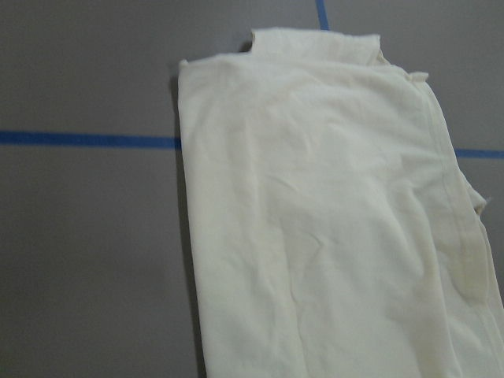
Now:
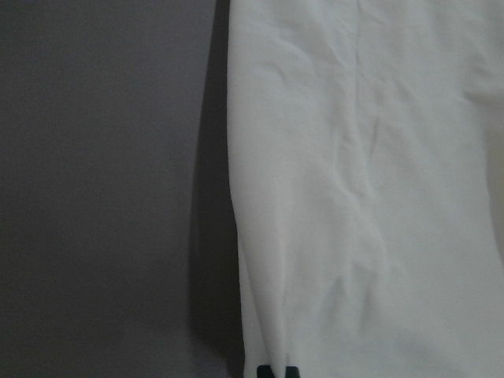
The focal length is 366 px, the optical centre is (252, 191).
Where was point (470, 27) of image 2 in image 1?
[381, 266]
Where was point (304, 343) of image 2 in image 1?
out of view
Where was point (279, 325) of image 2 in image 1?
out of view
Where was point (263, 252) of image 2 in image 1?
out of view
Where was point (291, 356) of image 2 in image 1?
out of view
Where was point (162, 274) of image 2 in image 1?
out of view
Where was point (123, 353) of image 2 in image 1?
out of view
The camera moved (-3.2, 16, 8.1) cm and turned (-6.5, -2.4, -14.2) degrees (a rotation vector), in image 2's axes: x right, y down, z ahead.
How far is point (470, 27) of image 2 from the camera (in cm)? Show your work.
Match in image 1: (381, 266)
Lens distortion: small
Corrected for the turn = (381, 266) rotated by (6.5, 2.4, 14.2) degrees = (378, 256)
Disparity in y = 256 − 27 = 229 px
Pixels from centre = 256 − 191 = 65 px
Depth = (focal length × move down − pixels from centre × move ahead) / disparity = (366 × 16 − 65 × 8.1) / 229 = (5856 − 526.5) / 229 = 5329.5 / 229 = 23.3 cm
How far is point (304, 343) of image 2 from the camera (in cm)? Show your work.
Match in image 1: out of view, so can't triangulate
Depth ≈ 14.9 cm
